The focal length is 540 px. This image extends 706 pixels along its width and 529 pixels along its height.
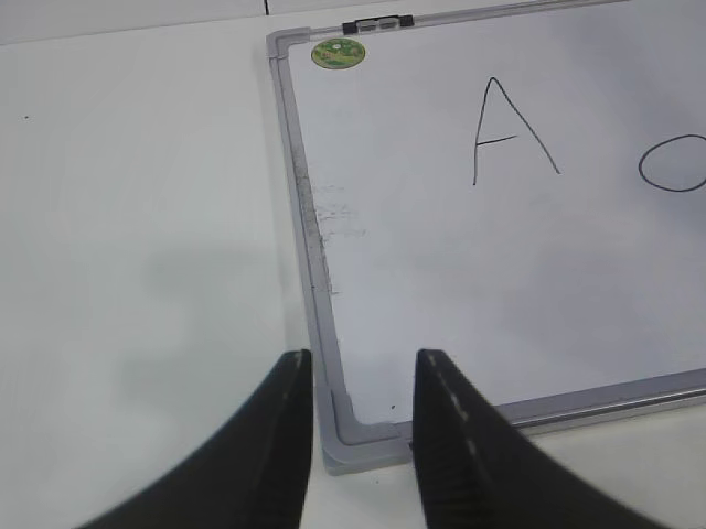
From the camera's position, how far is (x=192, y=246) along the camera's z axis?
1.319ft

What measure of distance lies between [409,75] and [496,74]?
0.082 m

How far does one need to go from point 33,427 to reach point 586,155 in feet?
1.421

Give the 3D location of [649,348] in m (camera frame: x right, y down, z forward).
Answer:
(0.180, 0.062, 0.334)

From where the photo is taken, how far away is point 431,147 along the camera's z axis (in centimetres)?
45.5

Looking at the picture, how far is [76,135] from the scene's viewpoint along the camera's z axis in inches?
19.15

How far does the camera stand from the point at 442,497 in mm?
90

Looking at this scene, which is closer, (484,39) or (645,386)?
(645,386)

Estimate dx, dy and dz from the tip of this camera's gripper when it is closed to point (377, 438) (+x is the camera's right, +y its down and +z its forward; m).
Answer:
(0.012, 0.075, 0.183)

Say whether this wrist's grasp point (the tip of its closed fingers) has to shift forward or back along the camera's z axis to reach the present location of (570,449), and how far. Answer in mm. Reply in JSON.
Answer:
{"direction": "forward", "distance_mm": 181}

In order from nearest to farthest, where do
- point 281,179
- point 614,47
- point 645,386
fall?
point 645,386
point 281,179
point 614,47

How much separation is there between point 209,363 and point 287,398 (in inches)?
10.43

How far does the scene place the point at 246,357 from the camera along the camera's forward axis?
0.343 metres

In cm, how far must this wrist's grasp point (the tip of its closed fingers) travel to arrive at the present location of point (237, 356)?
23.8

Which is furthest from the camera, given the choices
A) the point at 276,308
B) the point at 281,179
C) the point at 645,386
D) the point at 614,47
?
the point at 614,47

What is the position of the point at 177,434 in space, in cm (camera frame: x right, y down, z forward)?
(-10.1, 10.8, 31.4)

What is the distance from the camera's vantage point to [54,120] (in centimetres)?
50.1

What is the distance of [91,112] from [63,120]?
25 millimetres

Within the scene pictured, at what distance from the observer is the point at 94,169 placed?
458mm

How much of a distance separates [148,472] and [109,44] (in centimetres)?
45.8

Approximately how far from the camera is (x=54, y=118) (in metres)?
0.502

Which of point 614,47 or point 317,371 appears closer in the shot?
point 317,371

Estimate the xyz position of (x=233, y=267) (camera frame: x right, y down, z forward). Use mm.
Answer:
(-86, 15, 388)

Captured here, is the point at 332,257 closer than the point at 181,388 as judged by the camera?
No

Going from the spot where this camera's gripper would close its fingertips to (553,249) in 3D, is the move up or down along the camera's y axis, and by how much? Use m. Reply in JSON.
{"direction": "up", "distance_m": 0.030}

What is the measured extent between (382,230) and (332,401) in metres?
0.136

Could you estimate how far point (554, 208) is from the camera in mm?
407
